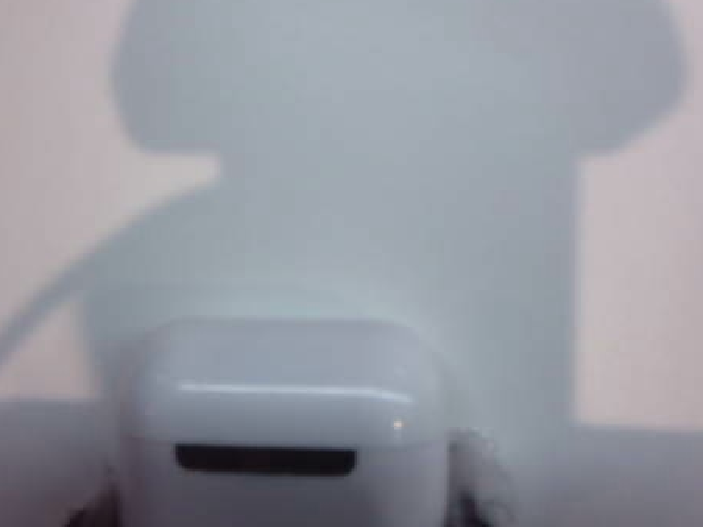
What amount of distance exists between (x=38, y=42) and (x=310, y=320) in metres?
0.061

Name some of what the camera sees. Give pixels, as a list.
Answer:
- case (275, 477)

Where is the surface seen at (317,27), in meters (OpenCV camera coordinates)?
(-0.005, -0.036, 0.106)

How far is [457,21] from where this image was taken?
4.09 inches

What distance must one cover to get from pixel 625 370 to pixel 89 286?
8.2 centimetres

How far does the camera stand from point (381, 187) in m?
0.106

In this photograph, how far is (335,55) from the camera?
0.347 feet

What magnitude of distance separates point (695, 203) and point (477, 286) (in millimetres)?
33

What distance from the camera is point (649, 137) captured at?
0.102 metres

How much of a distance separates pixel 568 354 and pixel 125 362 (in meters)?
0.067

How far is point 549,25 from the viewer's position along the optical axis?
4.03 inches

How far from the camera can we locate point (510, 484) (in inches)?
4.19

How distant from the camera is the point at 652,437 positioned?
10.4cm

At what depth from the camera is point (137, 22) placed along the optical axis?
0.109 m

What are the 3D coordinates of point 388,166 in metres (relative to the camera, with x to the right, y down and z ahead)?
(0.006, -0.015, 0.106)
